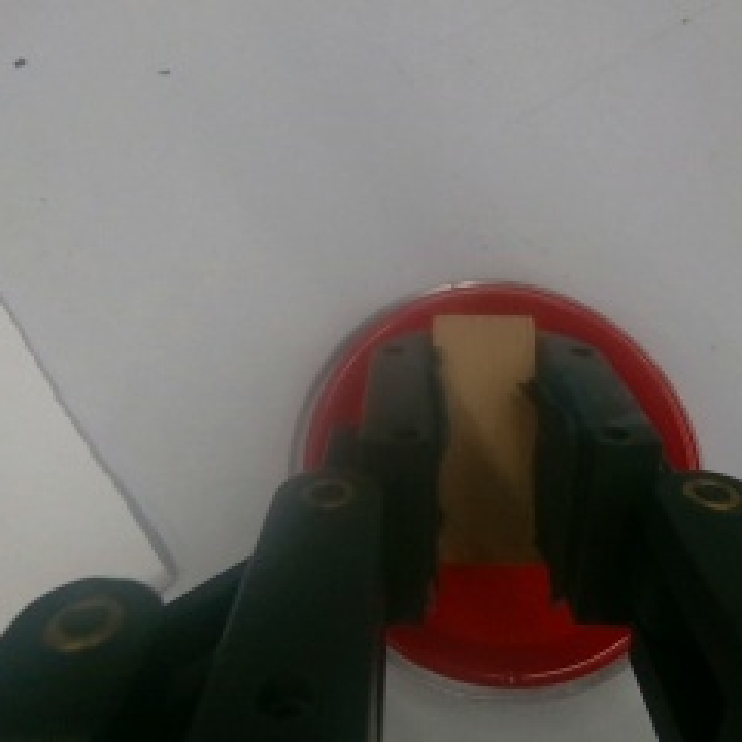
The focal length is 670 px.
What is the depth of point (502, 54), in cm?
17.9
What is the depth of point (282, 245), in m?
0.152
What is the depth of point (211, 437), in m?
0.136
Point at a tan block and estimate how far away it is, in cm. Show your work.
Pixel: (483, 449)
Edge pixels: (483, 316), (486, 563)
Size in the image = √((486 − 483)² + (563 − 316)²) = 247 px
Physical size ≈ 3.6 cm
Depth = focal length × physical size / size in the image = 670 × 3.6 / 247 = 9.8 cm
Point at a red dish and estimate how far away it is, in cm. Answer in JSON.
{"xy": [499, 616], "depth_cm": 11.8}
